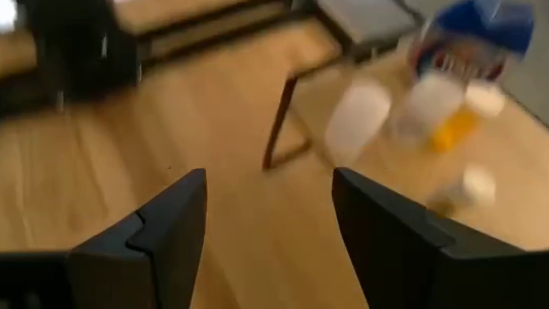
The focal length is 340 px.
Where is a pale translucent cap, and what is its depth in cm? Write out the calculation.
Location: (485, 96)
Edge pixels: (467, 89), (503, 107)
Size in the image = sqrt((503 - 467)^2 + (107 - 89)^2) = 40 px
Real size: about 2.7 cm
Depth = focal length * real size / size in the image = 340 * 2.7 / 40 = 23.0 cm
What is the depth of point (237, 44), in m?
0.536
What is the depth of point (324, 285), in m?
0.357
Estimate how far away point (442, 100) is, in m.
0.231
